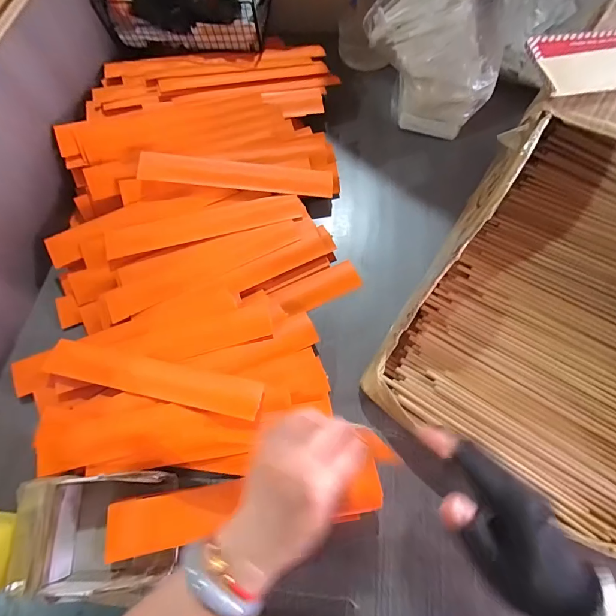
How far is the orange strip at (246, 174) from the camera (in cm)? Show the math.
Opposite edges: (137, 165), (333, 185)
Real size ≈ 29.0 cm
Size in the image = sqrt((333 - 137)^2 + (185 - 165)^2) = 197 px
Focal length ≈ 360 px
Depth = focal length * real size / size in the image = 360 * 29.0 / 197 = 53.0 cm
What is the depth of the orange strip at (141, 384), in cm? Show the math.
Opposite edges: (48, 355), (260, 403)
Real size ≈ 26.4 cm
Size in the image = sqrt((260 - 48)^2 + (403 - 355)^2) = 217 px
Depth = focal length * real size / size in the image = 360 * 26.4 / 217 = 43.8 cm
